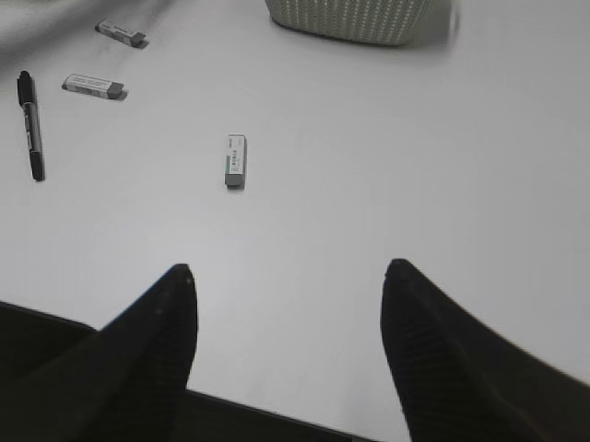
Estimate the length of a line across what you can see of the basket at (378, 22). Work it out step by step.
Real span ≈ 15.7 cm
Edge pixels: (277, 22), (420, 22)
Span in pixels = 420 − 277 = 143 px
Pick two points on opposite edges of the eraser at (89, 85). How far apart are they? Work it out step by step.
Real span ≈ 5.7 cm
Edge pixels: (64, 81), (121, 92)
Span in pixels = √((121 − 64)² + (92 − 81)²) = 58 px
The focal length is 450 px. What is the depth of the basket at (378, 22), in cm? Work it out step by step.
Distance from the camera = focal length × real span / span in pixels = 450 × 15.7 / 143 = 49.4 cm
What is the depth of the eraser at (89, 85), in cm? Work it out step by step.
Distance from the camera = focal length × real span / span in pixels = 450 × 5.7 / 58 = 44.2 cm
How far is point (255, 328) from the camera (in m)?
0.332
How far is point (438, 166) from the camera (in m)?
0.423
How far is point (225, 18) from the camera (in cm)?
52.6
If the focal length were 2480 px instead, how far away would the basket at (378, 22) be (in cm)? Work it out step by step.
Distance from the camera = focal length × real span / span in pixels = 2480 × 15.7 / 143 = 272.3 cm
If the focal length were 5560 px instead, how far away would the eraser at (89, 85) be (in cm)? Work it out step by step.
Distance from the camera = focal length × real span / span in pixels = 5560 × 5.7 / 58 = 546.4 cm
